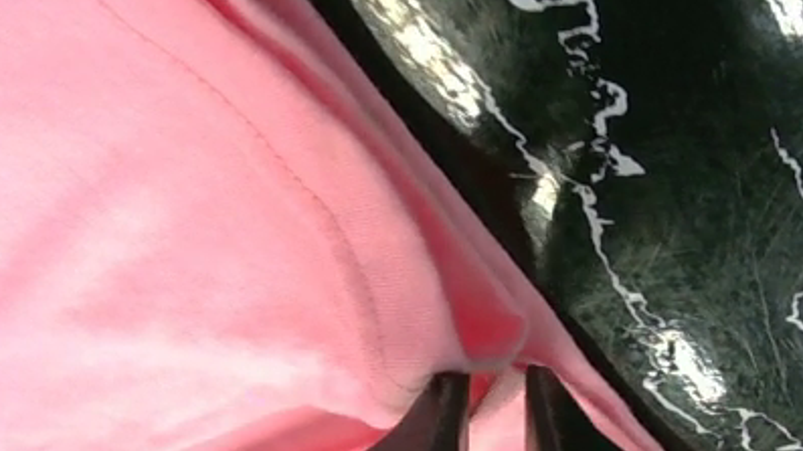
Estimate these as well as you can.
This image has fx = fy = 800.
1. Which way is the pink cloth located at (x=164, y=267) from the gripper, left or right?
Left
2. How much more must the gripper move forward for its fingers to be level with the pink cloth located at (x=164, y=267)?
1.8 cm
